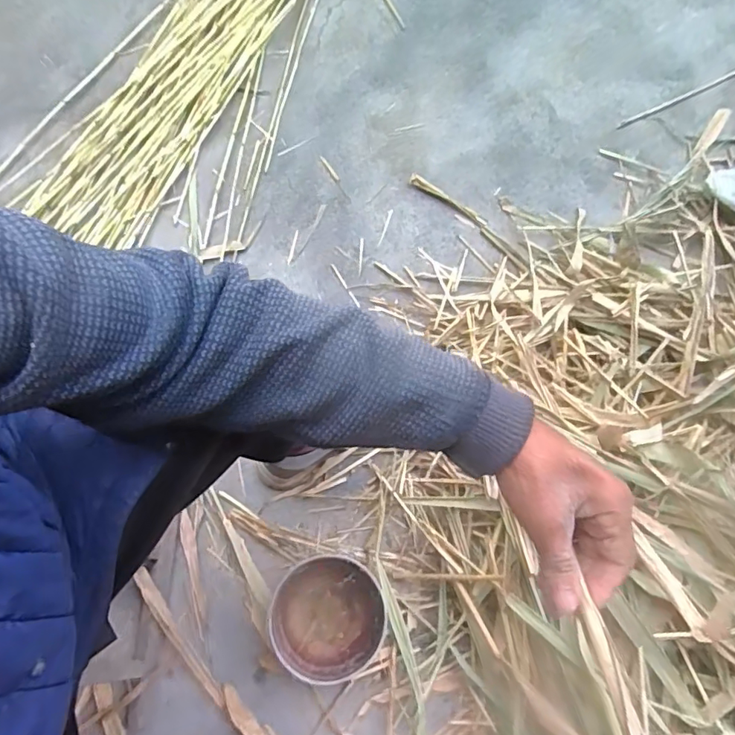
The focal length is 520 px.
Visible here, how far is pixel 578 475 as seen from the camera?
13.30 inches

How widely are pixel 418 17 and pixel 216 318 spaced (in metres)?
1.246

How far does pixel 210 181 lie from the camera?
1.093 meters

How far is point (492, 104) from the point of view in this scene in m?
1.142

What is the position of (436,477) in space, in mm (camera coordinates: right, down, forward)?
(107, 170, 802)

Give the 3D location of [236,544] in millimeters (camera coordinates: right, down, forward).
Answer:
(-205, 278, 812)

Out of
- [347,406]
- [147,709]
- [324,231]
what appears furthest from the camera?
[324,231]

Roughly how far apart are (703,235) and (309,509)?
88.4cm

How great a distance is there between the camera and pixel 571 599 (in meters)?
0.332

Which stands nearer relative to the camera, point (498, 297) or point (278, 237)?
point (498, 297)

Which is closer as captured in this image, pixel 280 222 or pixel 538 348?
pixel 538 348

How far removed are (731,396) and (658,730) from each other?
0.432 meters

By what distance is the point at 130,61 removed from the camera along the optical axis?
121.9 cm

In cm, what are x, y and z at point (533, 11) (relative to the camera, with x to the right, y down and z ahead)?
(40.4, -86.8, 126.4)

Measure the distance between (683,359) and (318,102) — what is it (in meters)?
0.900

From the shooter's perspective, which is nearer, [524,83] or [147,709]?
[147,709]

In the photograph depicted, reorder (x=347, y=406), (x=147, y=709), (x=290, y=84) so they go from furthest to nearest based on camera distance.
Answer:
(x=290, y=84) > (x=147, y=709) > (x=347, y=406)

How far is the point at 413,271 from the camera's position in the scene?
999 millimetres

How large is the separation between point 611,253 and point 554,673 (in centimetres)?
73.0

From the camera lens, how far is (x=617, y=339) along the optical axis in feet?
2.801

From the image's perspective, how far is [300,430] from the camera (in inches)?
14.41

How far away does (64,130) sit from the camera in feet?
3.676

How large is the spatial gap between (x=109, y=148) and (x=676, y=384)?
1.136m
